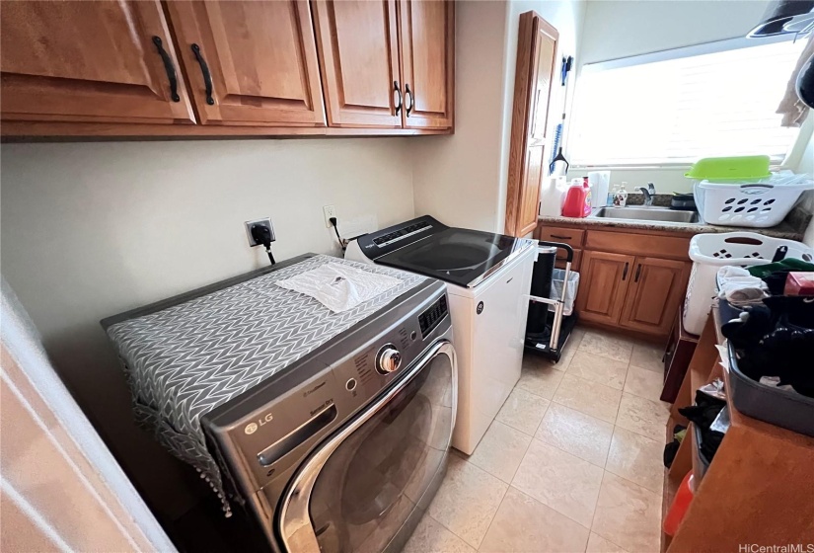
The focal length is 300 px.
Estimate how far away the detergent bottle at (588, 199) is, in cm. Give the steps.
Edge pixels: (586, 176), (588, 215)
Physical span ≈ 27.1 cm
Span in pixels = √((588 − 586)² + (215 − 176)²) = 39 px
Distance = focal length × physical span / span in pixels = 300 × 27.1 / 39 = 208.5 cm
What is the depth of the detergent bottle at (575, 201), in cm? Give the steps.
Edge pixels: (576, 179), (573, 218)
Physical span ≈ 25.6 cm
Span in pixels = √((576 − 573)² + (218 − 179)²) = 39 px
Distance = focal length × physical span / span in pixels = 300 × 25.6 / 39 = 196.9 cm
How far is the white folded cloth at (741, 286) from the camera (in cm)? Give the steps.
Edge pixels: (717, 286), (767, 287)
Physical span ≈ 14.8 cm
Span in pixels = √((767 − 717)² + (287 − 286)²) = 50 px
Distance = focal length × physical span / span in pixels = 300 × 14.8 / 50 = 88.8 cm
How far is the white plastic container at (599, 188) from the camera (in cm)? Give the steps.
Edge pixels: (598, 170), (599, 207)
Physical span ≈ 26.7 cm
Span in pixels = √((599 − 598)² + (207 − 170)²) = 37 px
Distance = focal length × physical span / span in pixels = 300 × 26.7 / 37 = 216.5 cm
